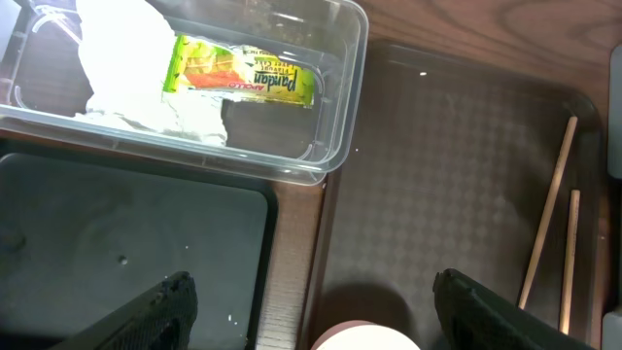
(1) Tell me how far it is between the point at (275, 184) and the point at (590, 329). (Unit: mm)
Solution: 373 millimeters.
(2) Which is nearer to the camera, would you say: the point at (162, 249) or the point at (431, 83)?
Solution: The point at (162, 249).
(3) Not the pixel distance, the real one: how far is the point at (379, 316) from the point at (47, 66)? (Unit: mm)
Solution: 408 millimeters.
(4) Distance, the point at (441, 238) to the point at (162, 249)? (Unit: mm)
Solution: 280 millimeters.
